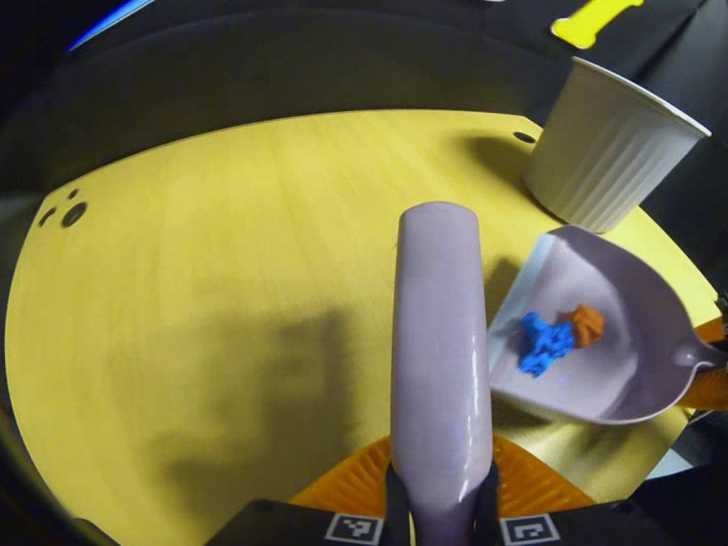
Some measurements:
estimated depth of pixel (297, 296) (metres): 0.259
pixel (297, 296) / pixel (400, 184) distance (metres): 0.202
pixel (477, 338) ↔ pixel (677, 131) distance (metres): 0.343
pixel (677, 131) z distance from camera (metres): 0.180
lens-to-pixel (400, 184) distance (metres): 0.369
